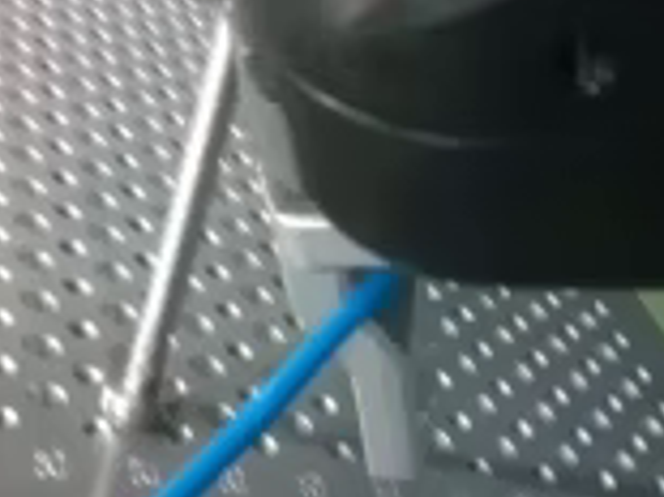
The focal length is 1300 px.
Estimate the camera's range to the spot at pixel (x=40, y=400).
32.0 cm
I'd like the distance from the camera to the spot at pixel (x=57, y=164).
42.1 cm
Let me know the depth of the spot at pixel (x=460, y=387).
37.9 cm
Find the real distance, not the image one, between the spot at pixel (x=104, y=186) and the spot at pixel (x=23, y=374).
10.6 cm
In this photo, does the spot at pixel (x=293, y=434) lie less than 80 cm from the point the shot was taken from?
yep
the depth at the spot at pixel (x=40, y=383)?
32.4 cm
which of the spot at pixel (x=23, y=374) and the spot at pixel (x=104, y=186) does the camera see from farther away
the spot at pixel (x=104, y=186)
